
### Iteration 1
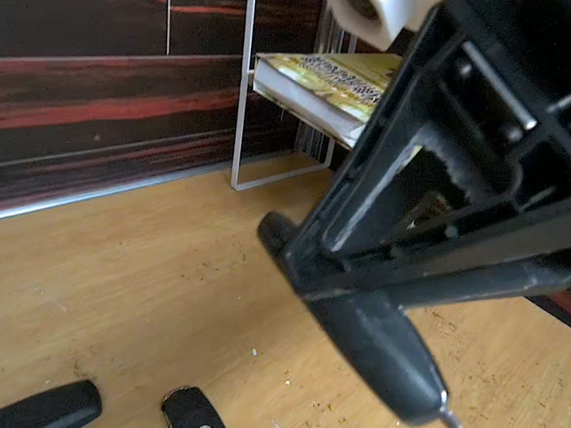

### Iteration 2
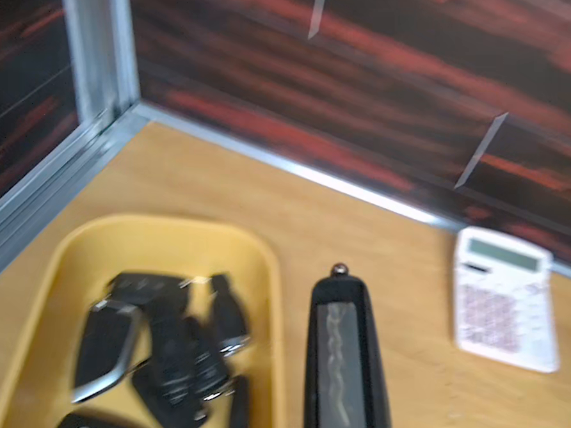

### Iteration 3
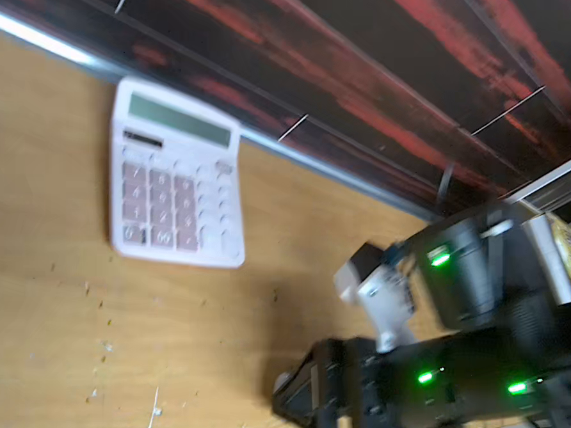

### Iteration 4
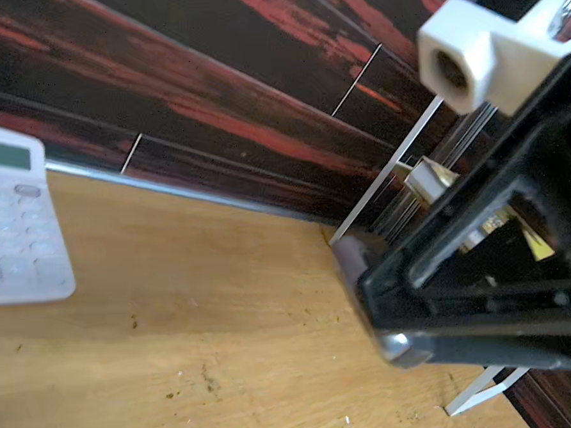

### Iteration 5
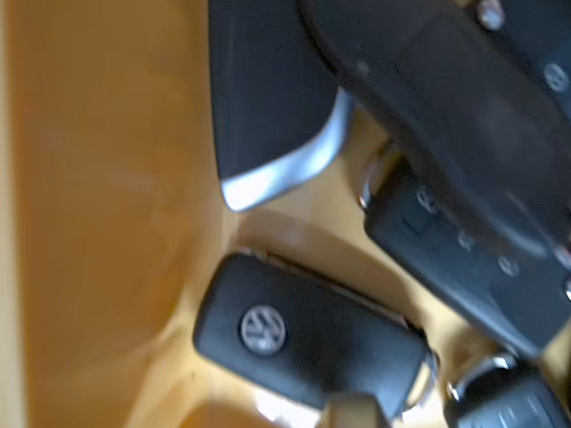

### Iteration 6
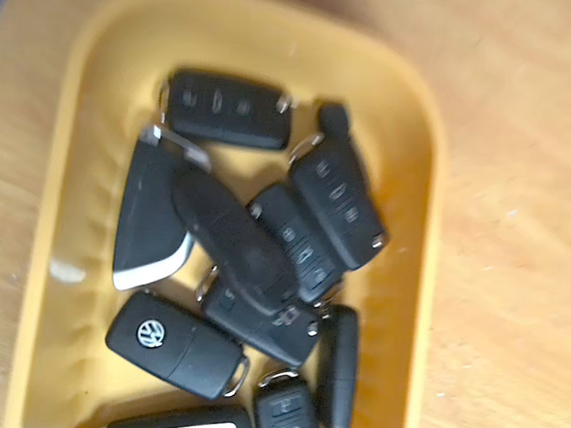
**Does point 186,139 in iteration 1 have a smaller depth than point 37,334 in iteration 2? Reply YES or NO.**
NO.

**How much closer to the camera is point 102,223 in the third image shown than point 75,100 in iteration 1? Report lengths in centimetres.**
20.8 cm.

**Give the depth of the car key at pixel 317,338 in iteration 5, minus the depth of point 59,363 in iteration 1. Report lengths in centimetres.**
-27.4 cm.

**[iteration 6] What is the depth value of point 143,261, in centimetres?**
23.7 cm.

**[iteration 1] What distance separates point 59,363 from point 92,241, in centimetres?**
16.4 cm.

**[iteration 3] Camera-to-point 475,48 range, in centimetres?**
50.0 cm.

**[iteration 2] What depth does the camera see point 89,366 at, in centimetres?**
33.8 cm.

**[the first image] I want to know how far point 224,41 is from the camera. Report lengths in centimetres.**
67.1 cm.

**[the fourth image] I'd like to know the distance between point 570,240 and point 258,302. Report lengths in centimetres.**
39.8 cm.

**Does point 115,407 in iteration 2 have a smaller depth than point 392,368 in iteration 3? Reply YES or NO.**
NO.

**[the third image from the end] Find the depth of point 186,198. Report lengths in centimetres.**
56.1 cm.

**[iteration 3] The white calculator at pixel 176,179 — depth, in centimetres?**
40.7 cm.

